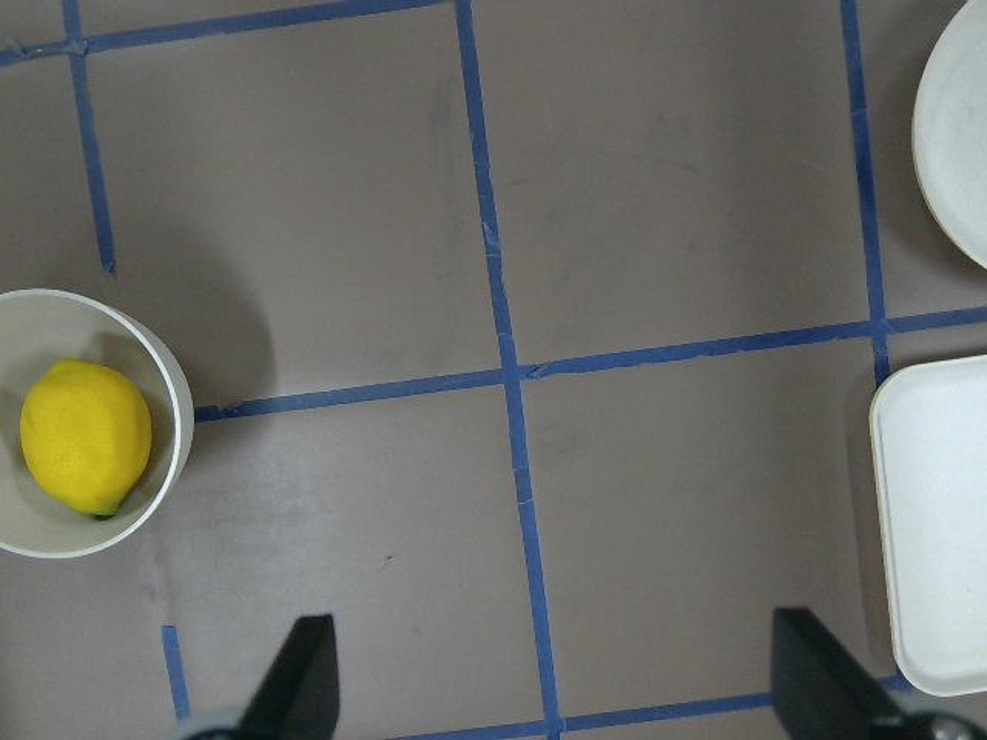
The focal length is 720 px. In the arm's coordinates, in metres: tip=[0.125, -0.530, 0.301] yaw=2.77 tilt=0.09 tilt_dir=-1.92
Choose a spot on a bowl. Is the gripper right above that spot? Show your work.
Bowl: pixel (47, 324)
Where the gripper would land: (518, 450)
Error right in the image ≈ -0.283 m
Error up in the image ≈ 0.086 m
Image right, in the arm's axes = (cos(yaw), sin(yaw)) = (cos(2.77), sin(2.77)) = (-0.932, 0.363)
Image up, in the arm's axes = (-sin(yaw), cos(yaw)) = (-0.363, -0.932)
Move = error right × image right + error up × image up = -0.283 × (-0.932, 0.363) + 0.086 × (-0.363, -0.932) = (0.233, -0.183) m
New position = tip + move = (0.125, -0.530) + (0.233, -0.183) = (0.358, -0.713) m
Distance to move = √(0.233² + (-0.183)²) = 0.296 m
Lined up (within 0.02 m)? 0.296 ≥ 0.02, so no
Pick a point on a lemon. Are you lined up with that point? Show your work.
Lemon: pixel (84, 415)
Where the gripper would land: (518, 450)
Error right in the image ≈ -0.246 m
Error up in the image ≈ 0.033 m
Image right, in the arm's axes = (cos(yaw), sin(yaw)) = (cos(2.77), sin(2.77)) = (-0.932, 0.363)
Image up, in the arm's axes = (-sin(yaw), cos(yaw)) = (-0.363, -0.932)
Move = error right × image right + error up × image up = -0.246 × (-0.932, 0.363) + 0.033 × (-0.363, -0.932) = (0.217, -0.120) m
New position = tip + move = (0.125, -0.530) + (0.217, -0.120) = (0.342, -0.650) m
Distance to move = √(0.217² + (-0.120)²) = 0.248 m
Lined up (within 0.02 m)? 0.248 ≥ 0.02, so no
